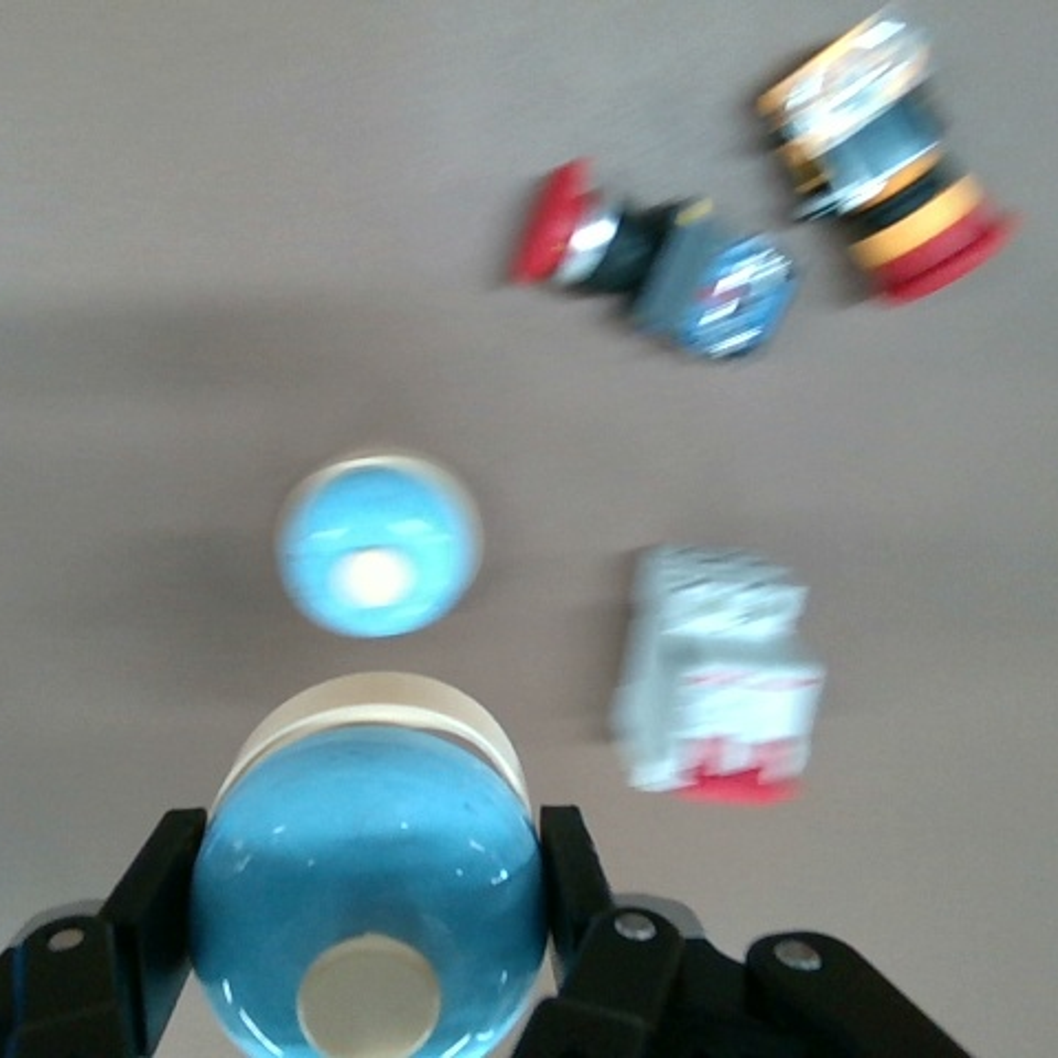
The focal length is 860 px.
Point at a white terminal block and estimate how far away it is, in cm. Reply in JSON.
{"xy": [719, 684], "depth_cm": 25.7}
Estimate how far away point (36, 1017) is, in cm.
9.2
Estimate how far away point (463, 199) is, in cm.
27.2
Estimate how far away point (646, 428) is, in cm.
29.6
